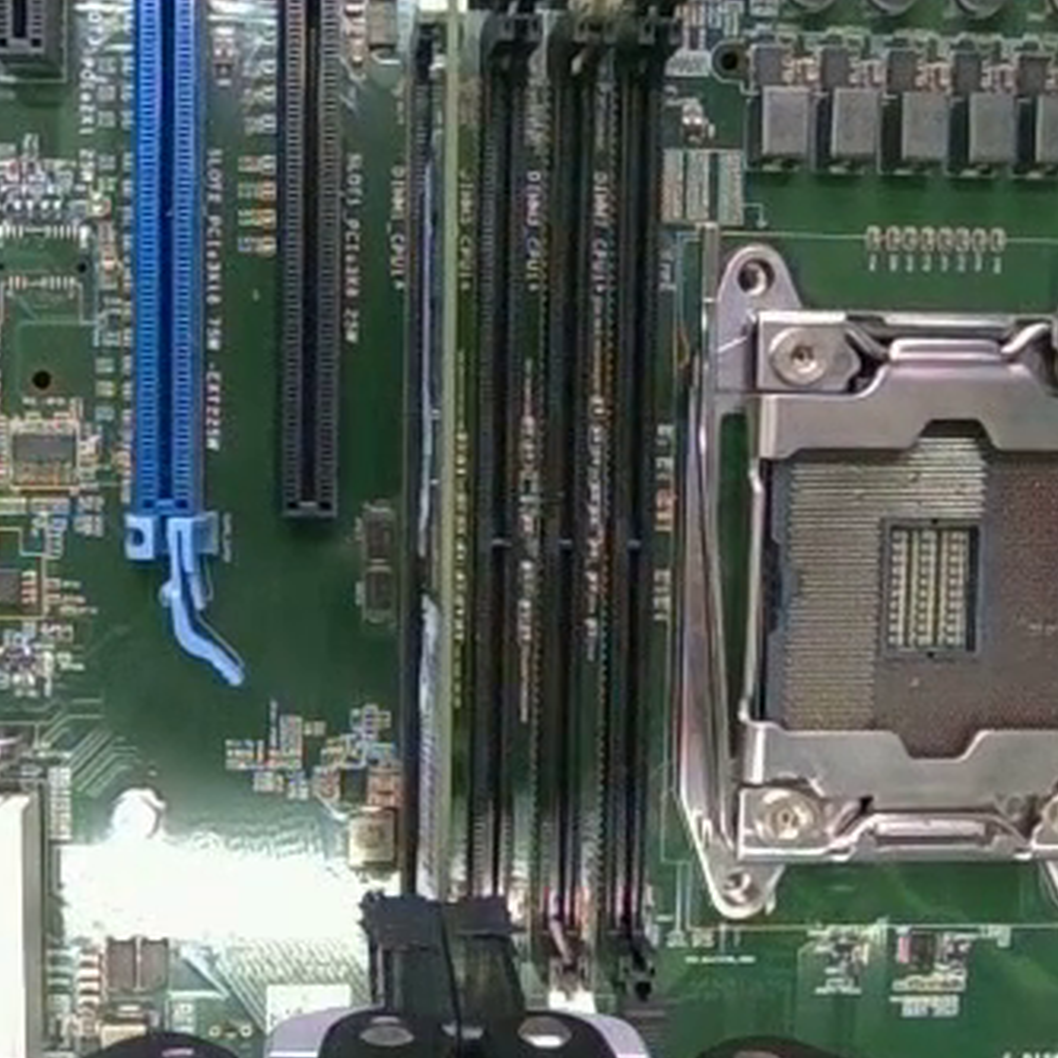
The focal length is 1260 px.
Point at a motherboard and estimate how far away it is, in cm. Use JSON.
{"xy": [176, 370], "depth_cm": 18.4}
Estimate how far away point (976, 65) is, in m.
0.191
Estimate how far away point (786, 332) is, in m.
0.187
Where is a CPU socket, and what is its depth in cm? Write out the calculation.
Location: (938, 624)
Edge pixels: (940, 316), (940, 859)
Size in the image = 859 - 316 = 543 px
True size ≈ 8.4 cm
Distance from the camera = focal length × true size / size in the image = 1260 × 8.4 / 543 = 19.5 cm
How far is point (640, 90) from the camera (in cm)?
18.5
